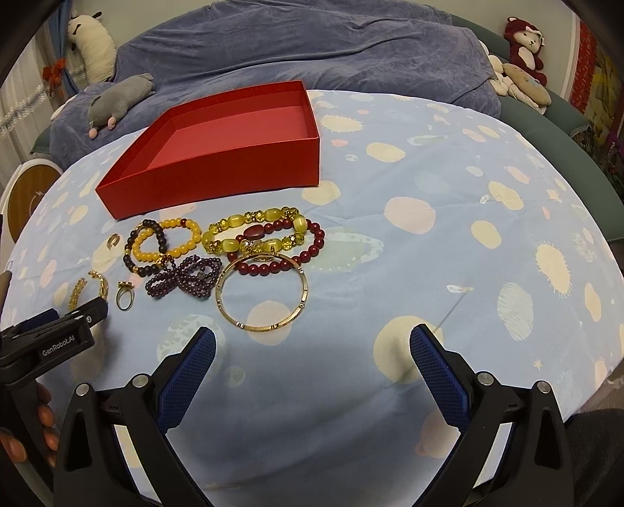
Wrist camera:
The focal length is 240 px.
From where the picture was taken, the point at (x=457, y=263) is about 16.3 cm away.
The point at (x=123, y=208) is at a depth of 19.7 cm.
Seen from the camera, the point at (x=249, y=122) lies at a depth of 31.7 cm.
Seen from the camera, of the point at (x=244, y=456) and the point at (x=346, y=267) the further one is the point at (x=346, y=267).
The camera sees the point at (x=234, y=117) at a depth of 33.8 cm.
